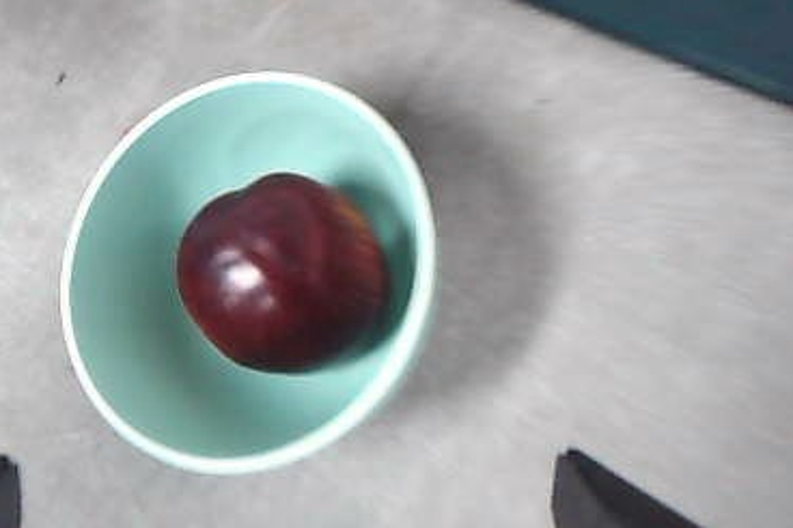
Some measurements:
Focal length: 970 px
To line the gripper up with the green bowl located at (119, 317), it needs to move 53 millimetres left.
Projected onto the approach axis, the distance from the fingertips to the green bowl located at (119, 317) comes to 174 millimetres.
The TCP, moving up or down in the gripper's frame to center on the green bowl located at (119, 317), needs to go 58 millimetres down.
